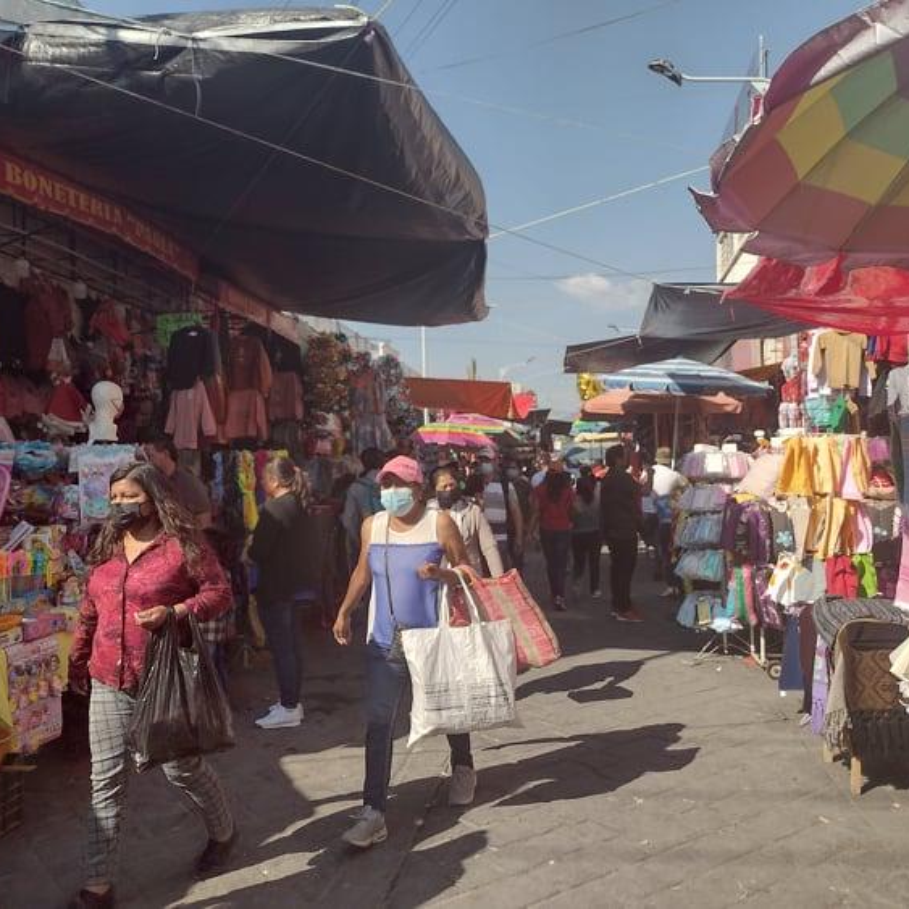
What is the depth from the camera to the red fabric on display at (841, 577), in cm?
587.5
